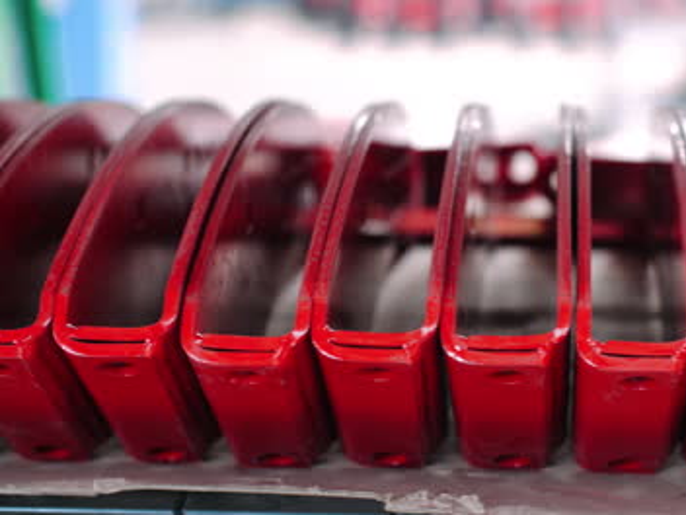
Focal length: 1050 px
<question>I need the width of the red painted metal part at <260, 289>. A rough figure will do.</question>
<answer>approximately 3 in</answer>
